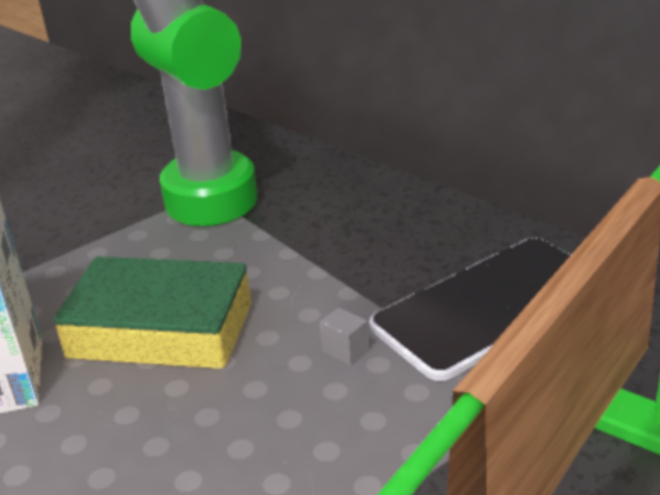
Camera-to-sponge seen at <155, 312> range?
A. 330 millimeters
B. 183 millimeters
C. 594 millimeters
C
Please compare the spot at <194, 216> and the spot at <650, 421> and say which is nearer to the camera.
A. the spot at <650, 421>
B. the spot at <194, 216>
A
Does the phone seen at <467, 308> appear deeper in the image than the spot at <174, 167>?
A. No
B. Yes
A
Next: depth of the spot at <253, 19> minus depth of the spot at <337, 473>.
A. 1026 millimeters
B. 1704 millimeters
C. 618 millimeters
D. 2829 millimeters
C
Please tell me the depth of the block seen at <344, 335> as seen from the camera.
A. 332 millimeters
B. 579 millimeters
B
